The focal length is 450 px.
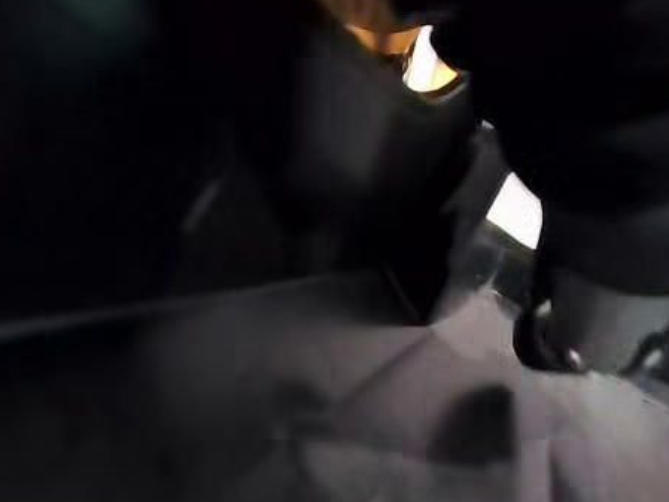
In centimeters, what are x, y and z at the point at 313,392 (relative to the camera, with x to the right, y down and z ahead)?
(-0.6, 4.3, 13.7)

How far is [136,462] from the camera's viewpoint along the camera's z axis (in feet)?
0.217

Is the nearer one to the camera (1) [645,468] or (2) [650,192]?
(2) [650,192]

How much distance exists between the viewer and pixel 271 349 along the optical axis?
136 mm

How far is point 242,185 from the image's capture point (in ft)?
0.408

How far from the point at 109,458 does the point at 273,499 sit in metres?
0.024

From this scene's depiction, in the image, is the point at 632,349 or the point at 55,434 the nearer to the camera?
the point at 55,434

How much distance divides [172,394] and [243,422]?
1.6cm

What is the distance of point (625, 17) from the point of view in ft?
0.215

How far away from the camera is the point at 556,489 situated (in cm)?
12.0

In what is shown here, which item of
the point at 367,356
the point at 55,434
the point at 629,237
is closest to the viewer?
the point at 55,434

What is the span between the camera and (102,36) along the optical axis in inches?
3.39

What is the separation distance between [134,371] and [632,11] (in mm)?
100

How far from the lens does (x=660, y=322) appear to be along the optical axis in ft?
0.333

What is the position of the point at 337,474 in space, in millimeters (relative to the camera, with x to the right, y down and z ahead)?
(1, 38, 78)

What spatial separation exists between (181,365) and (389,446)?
0.151 feet

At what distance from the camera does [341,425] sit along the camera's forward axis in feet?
0.305

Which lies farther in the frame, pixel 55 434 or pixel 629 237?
pixel 629 237

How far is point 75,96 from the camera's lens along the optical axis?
8.8cm

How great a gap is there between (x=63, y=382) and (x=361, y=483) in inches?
2.00

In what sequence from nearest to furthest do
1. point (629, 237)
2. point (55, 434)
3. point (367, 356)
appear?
point (55, 434), point (629, 237), point (367, 356)

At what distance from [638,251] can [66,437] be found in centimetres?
10.6

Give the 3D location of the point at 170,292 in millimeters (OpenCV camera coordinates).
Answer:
(-42, 11, 118)
